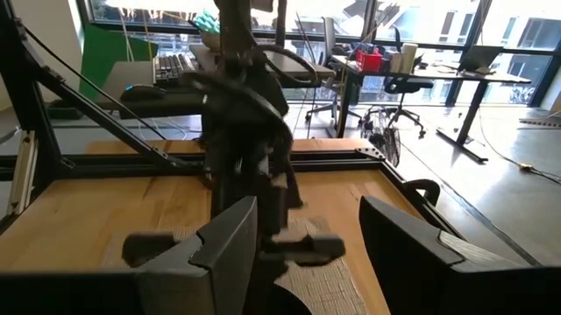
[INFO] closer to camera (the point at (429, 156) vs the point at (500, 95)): The point at (429, 156).
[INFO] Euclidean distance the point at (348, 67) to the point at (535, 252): 6ft.
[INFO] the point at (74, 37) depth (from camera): 9ft.
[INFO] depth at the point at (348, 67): 8ft.
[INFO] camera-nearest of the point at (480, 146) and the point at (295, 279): The point at (295, 279).
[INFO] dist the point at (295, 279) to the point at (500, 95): 17ft.
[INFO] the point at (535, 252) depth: 6ft.
